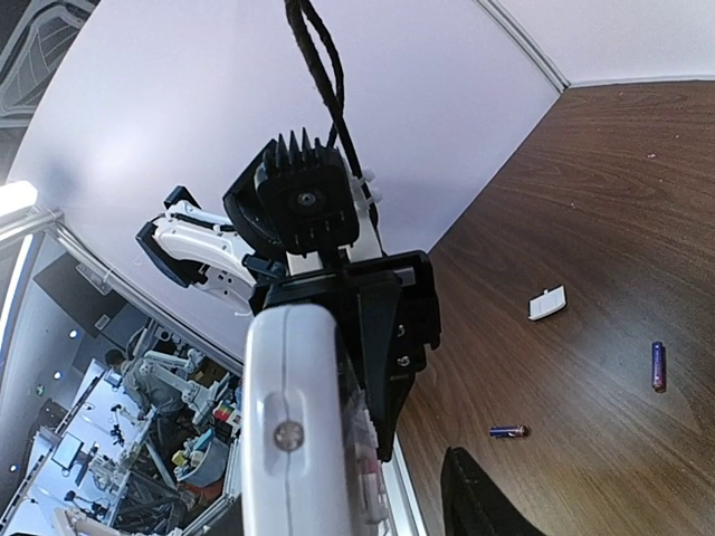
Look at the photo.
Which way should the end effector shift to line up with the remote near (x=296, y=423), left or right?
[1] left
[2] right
1

